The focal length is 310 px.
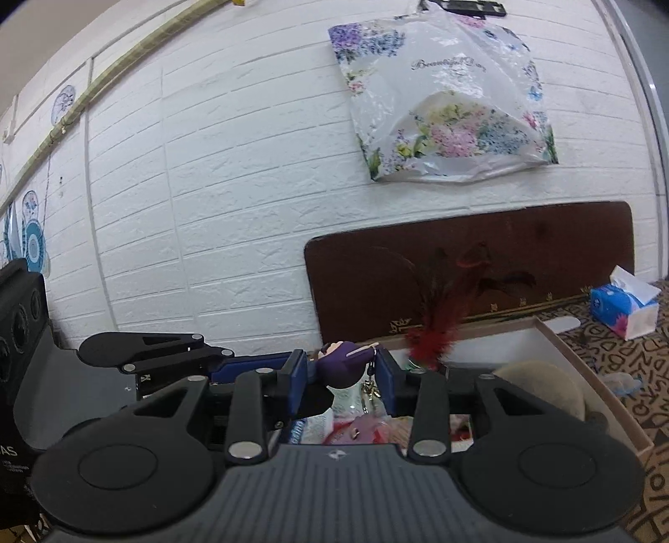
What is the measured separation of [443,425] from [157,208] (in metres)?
0.729

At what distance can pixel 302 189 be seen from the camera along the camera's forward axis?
1.866ft

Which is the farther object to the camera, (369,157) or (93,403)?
(369,157)

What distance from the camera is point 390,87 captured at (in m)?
0.467

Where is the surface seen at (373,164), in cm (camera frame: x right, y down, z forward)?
(5.7, -21.6, 51.3)

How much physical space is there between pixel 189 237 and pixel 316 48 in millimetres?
485

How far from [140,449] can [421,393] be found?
0.238 ft

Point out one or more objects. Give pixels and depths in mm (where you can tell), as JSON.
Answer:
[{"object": "beige plush", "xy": [540, 382], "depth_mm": 170}, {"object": "blue tissue pack", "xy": [623, 309]}, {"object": "gold key ring", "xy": [370, 386]}, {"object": "floral plastic bag", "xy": [443, 109], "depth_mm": 457}, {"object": "open cardboard box", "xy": [586, 372], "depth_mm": 195}, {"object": "small grey toy", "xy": [619, 382]}]

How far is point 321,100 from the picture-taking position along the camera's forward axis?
0.524 m

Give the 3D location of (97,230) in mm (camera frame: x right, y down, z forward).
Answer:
(-647, -154, 632)

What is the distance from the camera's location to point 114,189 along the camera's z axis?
1.977ft

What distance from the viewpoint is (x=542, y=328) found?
288mm

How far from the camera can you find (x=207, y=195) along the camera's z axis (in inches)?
23.12

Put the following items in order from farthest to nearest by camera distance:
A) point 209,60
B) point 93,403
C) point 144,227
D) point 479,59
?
1. point 144,227
2. point 209,60
3. point 479,59
4. point 93,403

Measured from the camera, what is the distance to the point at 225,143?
55.9cm

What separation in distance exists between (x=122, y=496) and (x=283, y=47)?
715mm

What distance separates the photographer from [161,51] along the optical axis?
0.513m

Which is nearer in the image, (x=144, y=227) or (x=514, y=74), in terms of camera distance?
(x=514, y=74)
